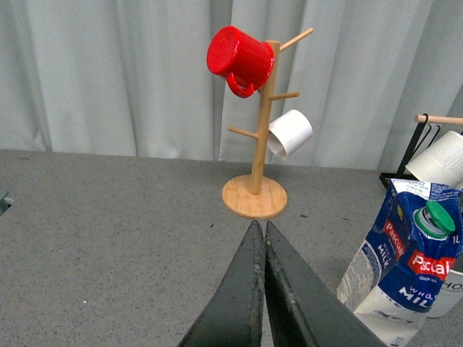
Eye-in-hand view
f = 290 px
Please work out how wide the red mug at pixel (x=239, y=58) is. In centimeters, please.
Looks like 9 cm.
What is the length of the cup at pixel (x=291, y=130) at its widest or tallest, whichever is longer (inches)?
It measures roughly 4 in.
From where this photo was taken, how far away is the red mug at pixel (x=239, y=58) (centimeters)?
37 cm, roughly.
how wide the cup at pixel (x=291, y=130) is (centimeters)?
6 cm
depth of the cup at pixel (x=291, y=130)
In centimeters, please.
50 cm from the camera.
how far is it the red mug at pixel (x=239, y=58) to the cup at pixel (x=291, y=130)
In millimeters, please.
About 173 mm, straight-line.
